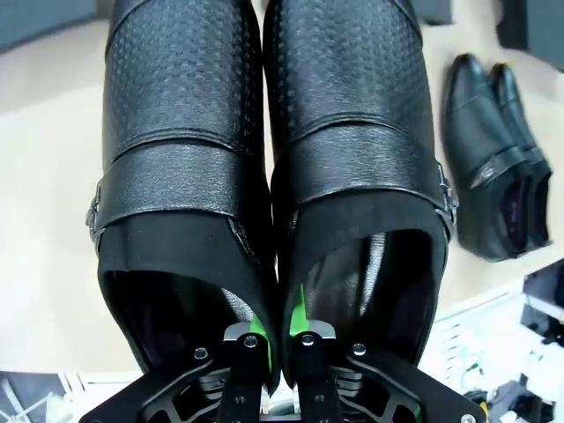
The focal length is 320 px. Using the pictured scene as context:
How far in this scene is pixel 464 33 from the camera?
1.186 ft

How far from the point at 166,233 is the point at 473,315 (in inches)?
28.70

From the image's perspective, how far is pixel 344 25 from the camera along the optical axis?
0.108m

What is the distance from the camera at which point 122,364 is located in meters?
0.322

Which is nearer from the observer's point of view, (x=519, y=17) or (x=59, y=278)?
(x=59, y=278)

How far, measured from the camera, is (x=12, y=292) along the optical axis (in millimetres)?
280

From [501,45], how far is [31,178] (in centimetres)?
68.1

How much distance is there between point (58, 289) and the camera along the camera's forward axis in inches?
11.63

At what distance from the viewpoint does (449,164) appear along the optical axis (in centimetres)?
37.8

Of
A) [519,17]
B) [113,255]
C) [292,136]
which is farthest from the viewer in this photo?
[519,17]

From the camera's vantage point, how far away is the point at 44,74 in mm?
257

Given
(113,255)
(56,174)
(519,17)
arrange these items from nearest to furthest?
(113,255), (56,174), (519,17)

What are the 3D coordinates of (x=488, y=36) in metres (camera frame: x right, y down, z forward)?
(0.329, -0.285, 0.372)

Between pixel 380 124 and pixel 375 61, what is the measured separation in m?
0.028

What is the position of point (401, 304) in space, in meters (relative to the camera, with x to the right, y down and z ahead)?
(0.050, 0.037, 0.124)

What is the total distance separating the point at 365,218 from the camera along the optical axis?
96 mm

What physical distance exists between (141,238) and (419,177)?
92 millimetres

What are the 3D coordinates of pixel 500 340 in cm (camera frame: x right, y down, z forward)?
(48.2, 27.3, 54.9)

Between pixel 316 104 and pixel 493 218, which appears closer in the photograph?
pixel 316 104

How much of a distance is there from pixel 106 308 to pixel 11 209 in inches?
6.40

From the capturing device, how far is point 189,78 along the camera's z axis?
0.102 metres

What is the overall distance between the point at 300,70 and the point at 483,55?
44.1 cm

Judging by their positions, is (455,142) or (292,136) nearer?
(292,136)
